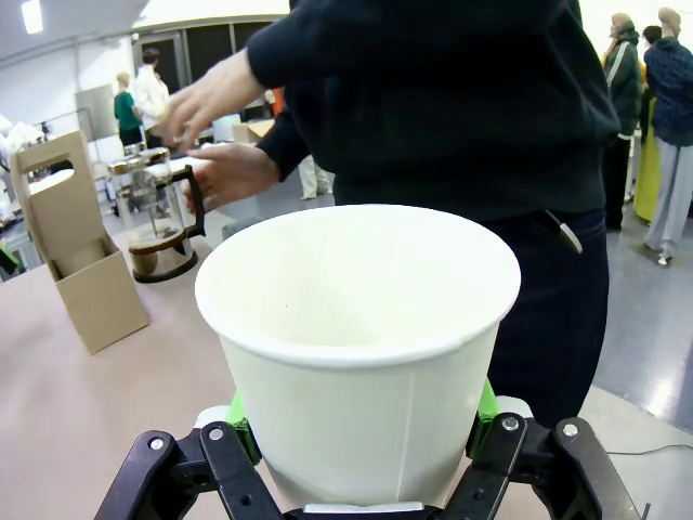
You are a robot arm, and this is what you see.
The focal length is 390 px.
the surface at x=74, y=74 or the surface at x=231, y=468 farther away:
the surface at x=74, y=74
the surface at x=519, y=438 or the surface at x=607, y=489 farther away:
the surface at x=519, y=438
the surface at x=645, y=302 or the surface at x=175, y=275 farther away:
the surface at x=645, y=302
